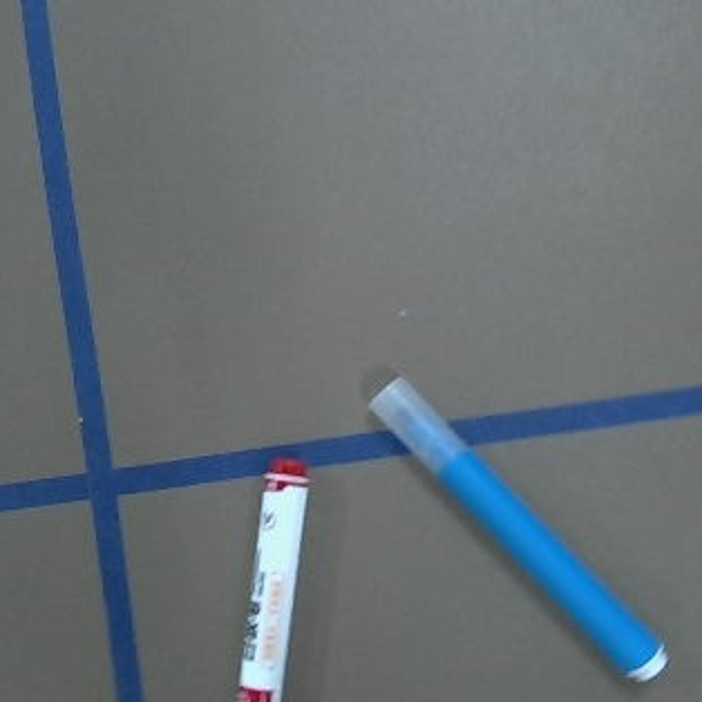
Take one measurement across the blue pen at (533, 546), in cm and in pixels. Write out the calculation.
Actual size ≈ 13.1 cm
Opposite edges: (383, 391), (657, 673)
Apparent size = √((657 - 383)² + (673 - 391)²) = 393 px
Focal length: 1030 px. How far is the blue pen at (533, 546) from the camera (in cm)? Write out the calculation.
Depth = focal length · actual size / apparent size = 1030 · 13.1 / 393 = 34.3 cm
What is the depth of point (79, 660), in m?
0.377
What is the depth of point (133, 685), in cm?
37.4
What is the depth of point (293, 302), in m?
0.375
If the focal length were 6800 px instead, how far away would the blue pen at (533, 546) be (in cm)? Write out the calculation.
Depth = focal length · actual size / apparent size = 6800 · 13.1 / 393 = 226.7 cm
